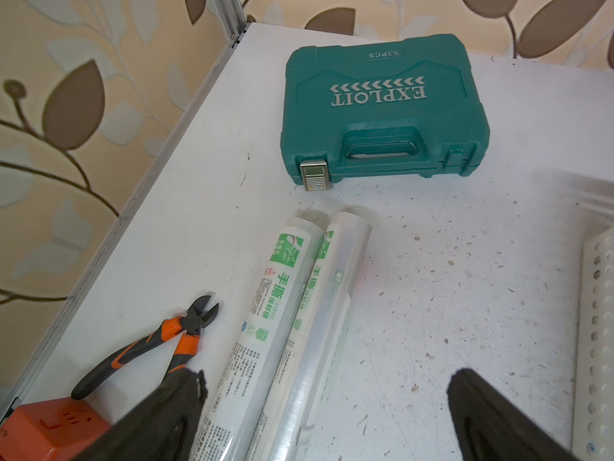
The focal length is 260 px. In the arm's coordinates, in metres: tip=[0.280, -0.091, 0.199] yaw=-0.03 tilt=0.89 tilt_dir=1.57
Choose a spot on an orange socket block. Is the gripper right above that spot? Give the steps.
Orange socket block: pixel (47, 430)
Where the gripper would land: (334, 366)
Offset right in the picture ≈ -0.247 m
Offset up in the picture ≈ -0.044 m
Picture right, in the arm's axes = (cos(yaw), sin(yaw)) = (cos(-0.03), sin(-0.03)) = (1.000, -0.030)
Picture up, in the arm's axes = (-sin(yaw), cos(yaw)) = (0.030, 1.000)
Move = offset right × picture right + offset up × picture up = -0.247 × (1.000, -0.030) + (-0.044) × (0.030, 1.000) = (-0.248, -0.037) m
New position = tip + move = (0.280, -0.091) + (-0.248, -0.037) = (0.032, -0.128) m
Distance to move = √((-0.248)² + (-0.037)²) = 0.251 m
Lined up (within 0.02 m)? 0.251 ≥ 0.02, so no
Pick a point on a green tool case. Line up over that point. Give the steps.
Green tool case: pixel (385, 113)
Where the gripper would land: (334, 366)
Offset right in the picture ≈ 0.068 m
Offset up in the picture ≈ 0.260 m
Picture right, in the arm's axes = (cos(yaw), sin(yaw)) = (cos(-0.03), sin(-0.03)) = (1.000, -0.030)
Picture up, in the arm's axes = (-sin(yaw), cos(yaw)) = (0.030, 1.000)
Move = offset right × picture right + offset up × picture up = 0.068 × (1.000, -0.030) + 0.260 × (0.030, 1.000) = (0.076, 0.258) m
New position = tip + move = (0.280, -0.091) + (0.076, 0.258) = (0.356, 0.167) m
Distance to move = √(0.076² + 0.258²) = 0.269 m
Lined up before the move (within 0.02 m)? 0.269 ≥ 0.02, so no
